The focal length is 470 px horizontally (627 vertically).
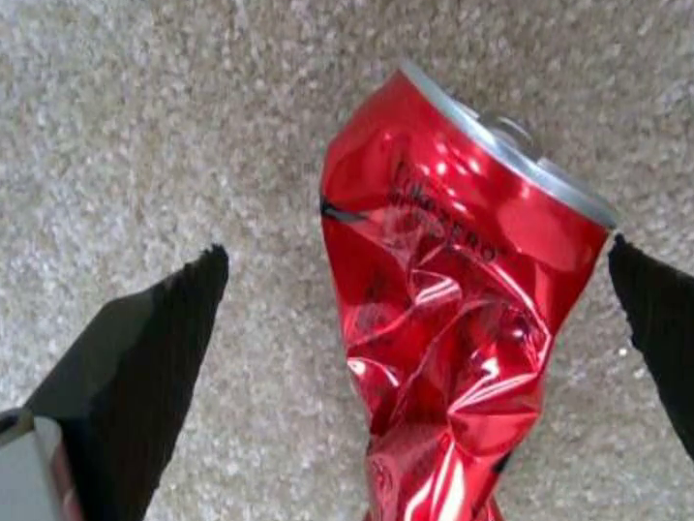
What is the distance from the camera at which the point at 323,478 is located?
0.593 ft

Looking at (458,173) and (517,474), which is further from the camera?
(517,474)

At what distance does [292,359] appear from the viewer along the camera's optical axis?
163 mm

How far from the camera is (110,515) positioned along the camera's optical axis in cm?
7.9

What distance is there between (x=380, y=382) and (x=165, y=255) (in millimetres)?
82

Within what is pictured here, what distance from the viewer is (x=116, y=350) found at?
0.282 ft

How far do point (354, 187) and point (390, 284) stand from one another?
1.7 cm

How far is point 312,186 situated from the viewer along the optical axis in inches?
5.59

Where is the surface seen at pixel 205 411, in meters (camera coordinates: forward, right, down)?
(0.174, -0.050, 0.041)

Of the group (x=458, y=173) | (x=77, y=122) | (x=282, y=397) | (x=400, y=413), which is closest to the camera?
(x=458, y=173)

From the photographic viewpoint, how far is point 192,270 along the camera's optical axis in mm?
113

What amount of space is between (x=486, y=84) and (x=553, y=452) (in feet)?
0.34

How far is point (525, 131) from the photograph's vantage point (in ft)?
0.42

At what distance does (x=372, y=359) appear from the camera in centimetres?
10.9

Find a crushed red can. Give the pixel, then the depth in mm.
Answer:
(450,303), 94 mm

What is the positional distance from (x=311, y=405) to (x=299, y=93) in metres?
0.08

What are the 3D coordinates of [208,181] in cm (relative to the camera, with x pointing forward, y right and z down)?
(14.4, -4.1, -1.8)

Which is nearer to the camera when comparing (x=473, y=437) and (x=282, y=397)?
(x=473, y=437)
